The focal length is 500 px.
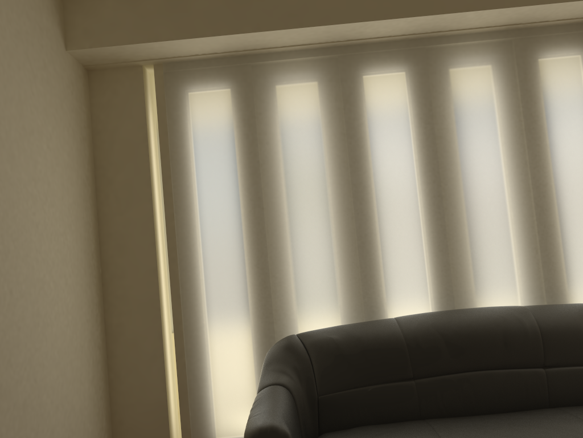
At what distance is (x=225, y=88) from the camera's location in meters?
3.16

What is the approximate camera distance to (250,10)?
2.90 m

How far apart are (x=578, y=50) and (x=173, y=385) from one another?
10.8 ft

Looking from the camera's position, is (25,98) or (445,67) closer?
(25,98)

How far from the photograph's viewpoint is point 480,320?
2.71m

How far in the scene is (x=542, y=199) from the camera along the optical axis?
3.08 metres

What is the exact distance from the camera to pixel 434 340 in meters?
2.65

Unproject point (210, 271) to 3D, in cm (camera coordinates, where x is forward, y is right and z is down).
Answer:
(309, -50, 32)

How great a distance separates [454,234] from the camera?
308 cm

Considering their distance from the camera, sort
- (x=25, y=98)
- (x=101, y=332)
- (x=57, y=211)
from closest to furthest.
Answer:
(x=25, y=98) → (x=57, y=211) → (x=101, y=332)

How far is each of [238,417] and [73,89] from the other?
7.11 feet

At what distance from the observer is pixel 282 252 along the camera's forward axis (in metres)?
3.09

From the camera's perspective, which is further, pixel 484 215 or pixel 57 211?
pixel 484 215

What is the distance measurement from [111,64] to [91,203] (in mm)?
870

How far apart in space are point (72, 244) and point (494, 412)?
239cm

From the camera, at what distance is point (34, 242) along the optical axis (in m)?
2.36

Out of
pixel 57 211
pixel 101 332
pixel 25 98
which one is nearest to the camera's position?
pixel 25 98

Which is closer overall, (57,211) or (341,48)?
(57,211)

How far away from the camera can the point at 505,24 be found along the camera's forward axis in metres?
3.10

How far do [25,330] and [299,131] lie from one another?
184 cm

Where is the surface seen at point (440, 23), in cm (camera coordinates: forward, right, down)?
(301, 89, -116)

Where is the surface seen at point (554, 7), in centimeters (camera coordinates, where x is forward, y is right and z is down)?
(292, 152, -122)

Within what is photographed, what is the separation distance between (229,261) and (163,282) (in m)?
0.47
